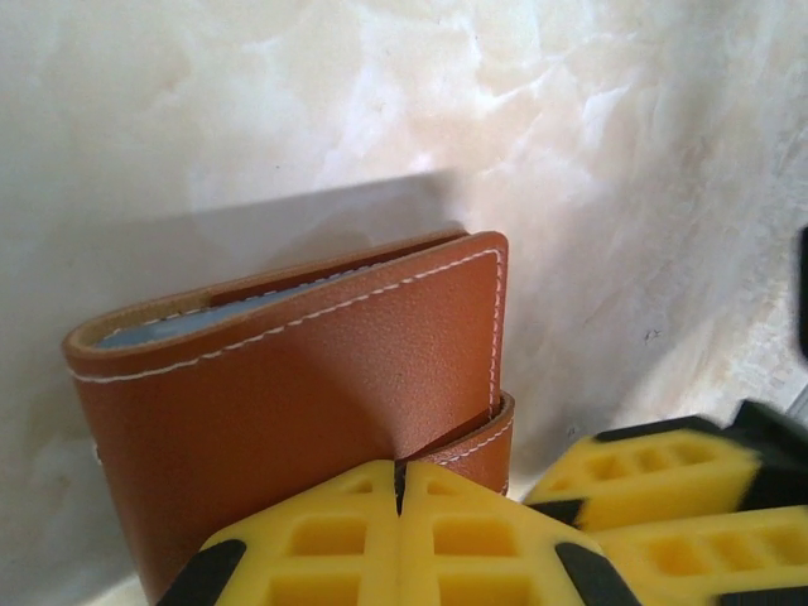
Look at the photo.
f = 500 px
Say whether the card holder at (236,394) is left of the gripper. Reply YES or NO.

YES.

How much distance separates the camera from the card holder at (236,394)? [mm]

Estimated at 68 millimetres.

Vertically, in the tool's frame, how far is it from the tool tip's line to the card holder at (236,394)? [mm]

Just 31 millimetres up.

